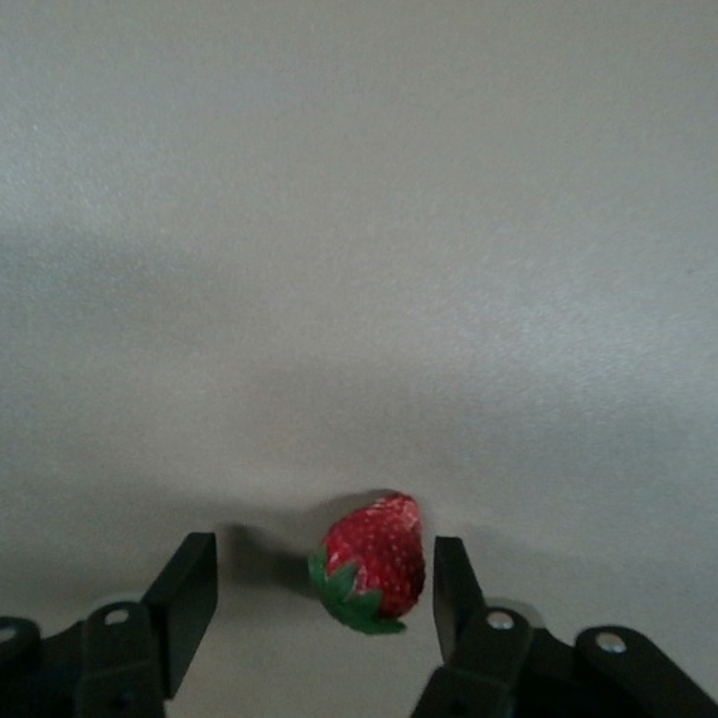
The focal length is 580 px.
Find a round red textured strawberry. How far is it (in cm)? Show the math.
Position in the image: (367, 567)
Endpoints: (361, 509), (373, 633)
Apparent size = √((373 - 361)² + (633 - 509)²) = 125 px
Actual size ≈ 3.1 cm
Distance = focal length × actual size / apparent size = 580 × 3.1 / 125 = 14.4 cm
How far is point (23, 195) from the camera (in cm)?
14.8
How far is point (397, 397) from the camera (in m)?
0.164
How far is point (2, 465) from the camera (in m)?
0.153
